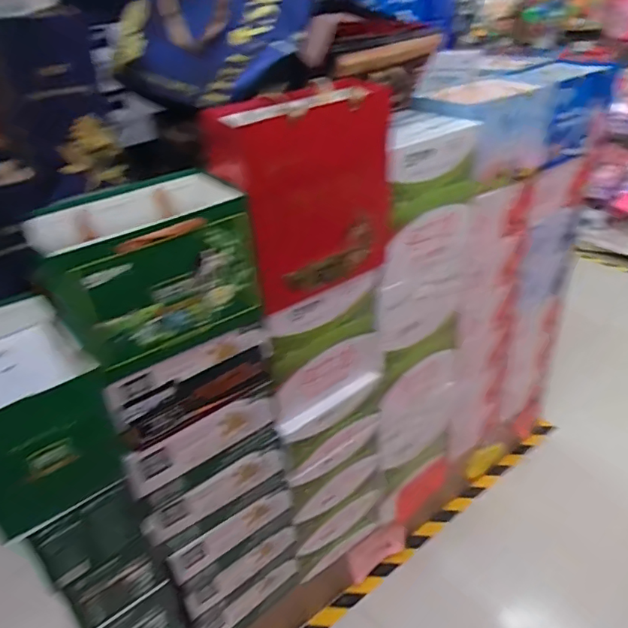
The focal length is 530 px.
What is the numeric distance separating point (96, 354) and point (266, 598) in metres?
0.83

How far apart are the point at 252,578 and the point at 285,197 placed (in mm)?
866

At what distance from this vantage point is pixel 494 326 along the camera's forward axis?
1.44 meters

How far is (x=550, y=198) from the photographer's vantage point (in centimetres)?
136.5

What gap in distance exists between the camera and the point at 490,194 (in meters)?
1.21

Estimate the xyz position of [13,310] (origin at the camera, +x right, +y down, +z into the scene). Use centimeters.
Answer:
(-47.8, -0.5, 84.0)

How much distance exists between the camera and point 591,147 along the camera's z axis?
1365mm

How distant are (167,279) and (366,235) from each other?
374 millimetres

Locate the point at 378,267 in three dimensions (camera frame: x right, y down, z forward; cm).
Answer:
(12.6, -8.9, 102.3)

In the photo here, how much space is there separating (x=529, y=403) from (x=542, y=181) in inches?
31.87

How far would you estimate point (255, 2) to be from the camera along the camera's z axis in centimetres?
92.8

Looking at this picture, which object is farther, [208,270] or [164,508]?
[164,508]

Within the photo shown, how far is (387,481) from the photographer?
1387 millimetres

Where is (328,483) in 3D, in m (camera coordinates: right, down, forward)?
(0.034, 0.389, 1.216)

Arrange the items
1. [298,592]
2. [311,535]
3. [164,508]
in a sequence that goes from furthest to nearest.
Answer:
[298,592] → [311,535] → [164,508]

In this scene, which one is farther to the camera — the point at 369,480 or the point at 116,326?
the point at 369,480

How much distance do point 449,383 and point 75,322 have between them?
958 mm

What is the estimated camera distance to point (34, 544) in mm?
739

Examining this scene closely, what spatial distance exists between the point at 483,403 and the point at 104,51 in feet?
4.41

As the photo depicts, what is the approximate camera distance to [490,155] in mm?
1146

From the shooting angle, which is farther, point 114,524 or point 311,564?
point 311,564

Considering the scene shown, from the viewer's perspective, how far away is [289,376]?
3.241 ft

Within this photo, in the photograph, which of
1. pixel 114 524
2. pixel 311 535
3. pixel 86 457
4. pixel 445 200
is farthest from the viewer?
pixel 311 535
